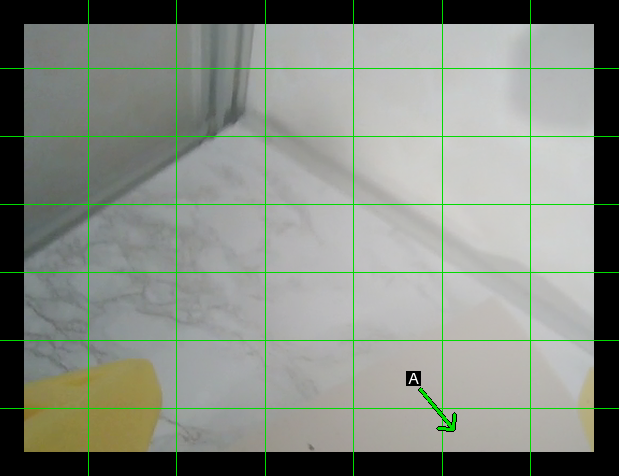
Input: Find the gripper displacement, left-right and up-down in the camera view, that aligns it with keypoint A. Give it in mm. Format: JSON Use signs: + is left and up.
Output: {"left_mm": -54, "up_mm": -159}
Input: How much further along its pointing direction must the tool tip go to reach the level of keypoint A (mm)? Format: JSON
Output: {"estimate_mm": 112}
